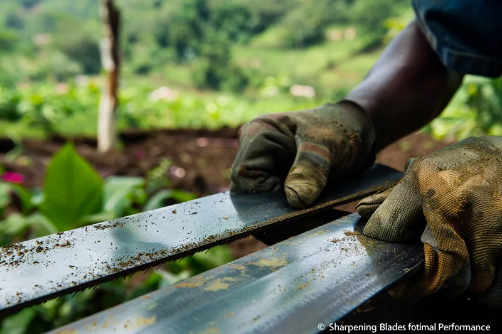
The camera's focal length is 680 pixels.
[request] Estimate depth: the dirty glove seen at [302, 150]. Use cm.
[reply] 64.5 cm from the camera.
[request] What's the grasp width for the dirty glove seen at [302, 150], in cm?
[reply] The dirty glove seen at [302, 150]: about 8.9 cm.
